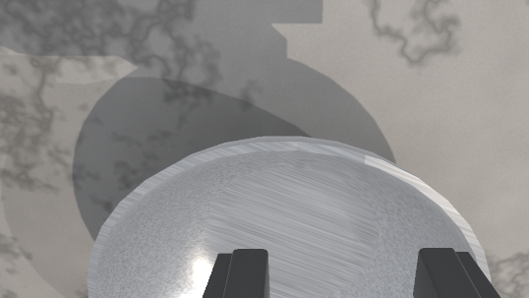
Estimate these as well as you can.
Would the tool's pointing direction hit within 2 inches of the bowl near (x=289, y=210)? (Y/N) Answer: Y
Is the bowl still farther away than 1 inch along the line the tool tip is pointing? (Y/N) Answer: Y
